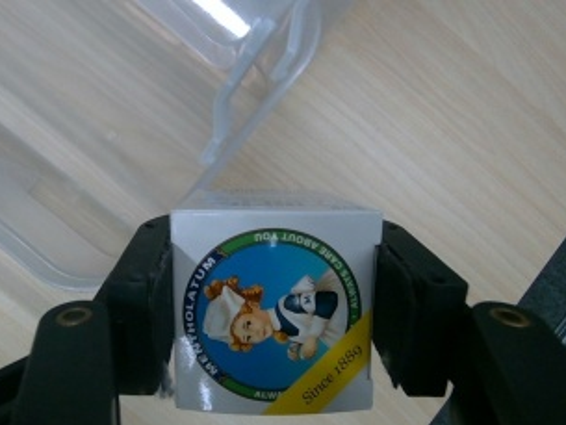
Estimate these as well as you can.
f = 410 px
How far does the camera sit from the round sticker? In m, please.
0.081
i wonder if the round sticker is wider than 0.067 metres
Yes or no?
no
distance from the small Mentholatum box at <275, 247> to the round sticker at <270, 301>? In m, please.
0.011
